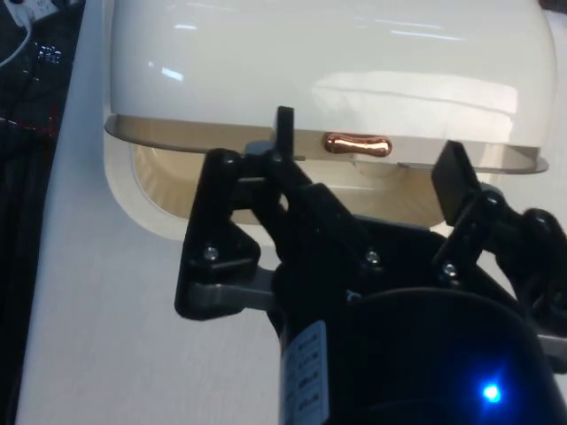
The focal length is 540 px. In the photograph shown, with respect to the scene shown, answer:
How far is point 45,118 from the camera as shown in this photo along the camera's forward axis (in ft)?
4.297

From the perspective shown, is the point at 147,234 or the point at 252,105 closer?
the point at 252,105

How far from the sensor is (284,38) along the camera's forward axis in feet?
1.082

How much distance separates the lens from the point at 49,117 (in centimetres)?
131.0

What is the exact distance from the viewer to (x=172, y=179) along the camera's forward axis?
1.918 feet

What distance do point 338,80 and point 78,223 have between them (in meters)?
0.400

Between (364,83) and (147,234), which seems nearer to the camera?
(364,83)

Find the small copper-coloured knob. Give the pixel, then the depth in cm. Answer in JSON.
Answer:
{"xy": [356, 145], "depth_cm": 34.0}

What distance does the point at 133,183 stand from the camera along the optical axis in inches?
17.97

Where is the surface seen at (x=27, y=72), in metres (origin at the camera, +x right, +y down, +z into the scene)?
(-0.604, -0.352, 1.277)

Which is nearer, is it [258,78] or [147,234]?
[258,78]

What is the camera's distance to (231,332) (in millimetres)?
671

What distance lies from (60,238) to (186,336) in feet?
0.614

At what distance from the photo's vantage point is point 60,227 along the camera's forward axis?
615mm

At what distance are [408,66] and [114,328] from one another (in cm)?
48.0

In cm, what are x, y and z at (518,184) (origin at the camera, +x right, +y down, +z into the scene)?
(28.3, -4.5, 65.7)

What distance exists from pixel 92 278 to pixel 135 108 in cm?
35.8

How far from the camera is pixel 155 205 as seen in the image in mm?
465
